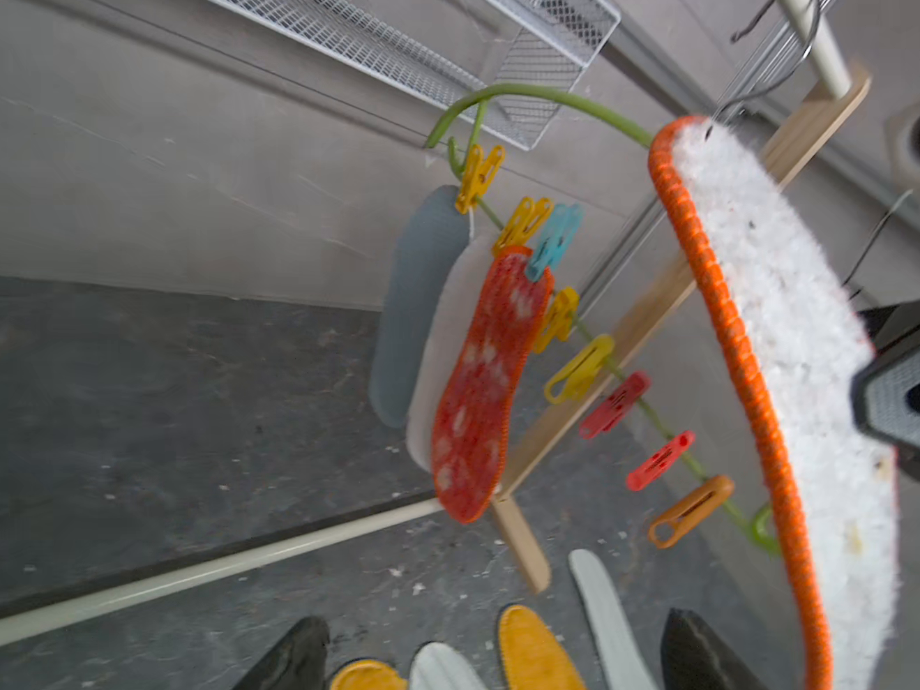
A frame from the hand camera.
Ranking the objects by how close they appear to the image's bottom edge, closest first, does the yellow clip located at (580, 370) rank above the blue-grey insole located at (436, 236)?

yes

To guard the yellow clip located at (580, 370) against a sideways collision with the blue-grey insole located at (436, 236), on which side of the yellow clip located at (580, 370) should a bumper go, left or right?

left

Which way do you tap the blue-grey insole located at (436, 236), left or right in this view, to close the gap between it and the yellow clip located at (580, 370)?

right

